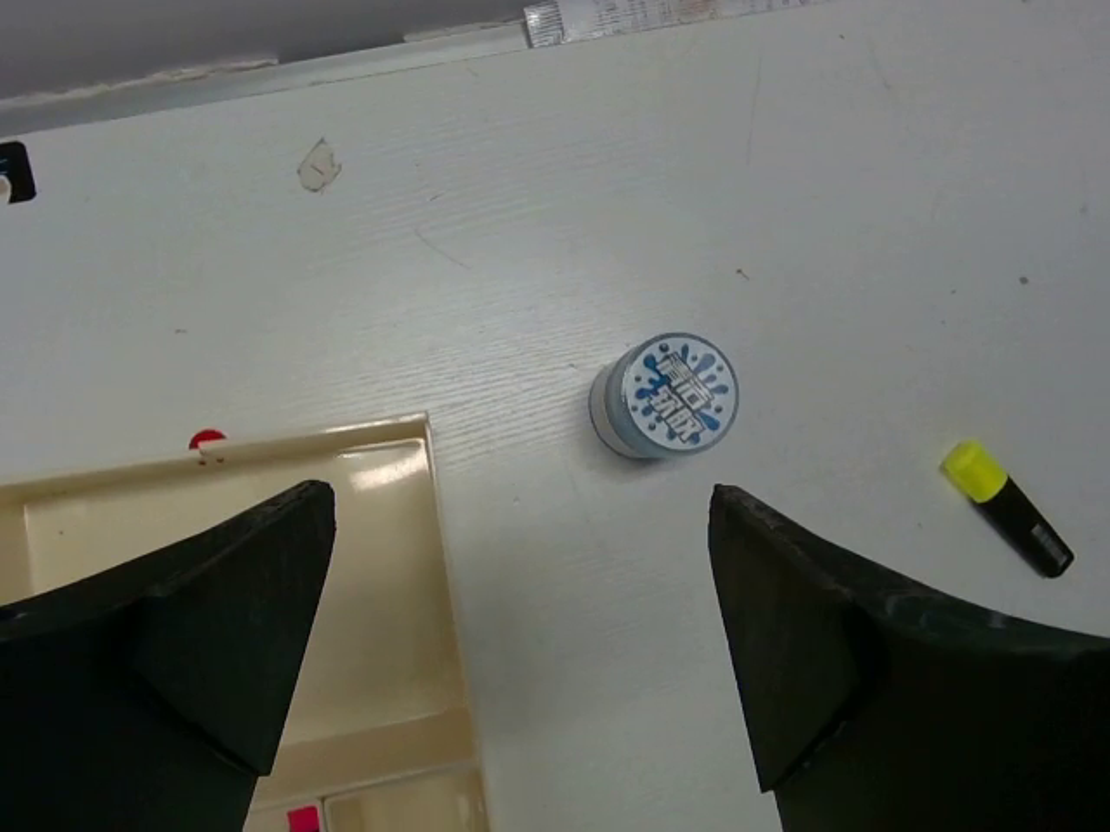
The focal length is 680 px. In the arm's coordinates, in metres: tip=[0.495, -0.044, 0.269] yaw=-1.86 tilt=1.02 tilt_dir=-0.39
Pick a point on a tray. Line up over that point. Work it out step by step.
Tray: at (378, 715)
Where the gripper would land: (465, 507)
Error right in the picture ~ -0.046 m
Error up in the picture ~ -0.115 m
Picture right, in the arm's axes = (cos(yaw), sin(yaw)) = (cos(-1.86), sin(-1.86)) = (-0.285, -0.958)
Picture up, in the arm's axes = (-sin(yaw), cos(yaw)) = (0.958, -0.285)
Move = error right * picture right + error up * picture up = -0.046 * (-0.285, -0.958) + (-0.115) * (0.958, -0.285) = (-0.097, 0.077) m
Goal = tip + move = (0.495, -0.044) + (-0.097, 0.077) = (0.398, 0.033) m
Distance to move = sqrt((-0.097)**2 + 0.077**2) = 0.124 m
Lined up before the move (within 0.02 m)? 0.124 >= 0.02, so no
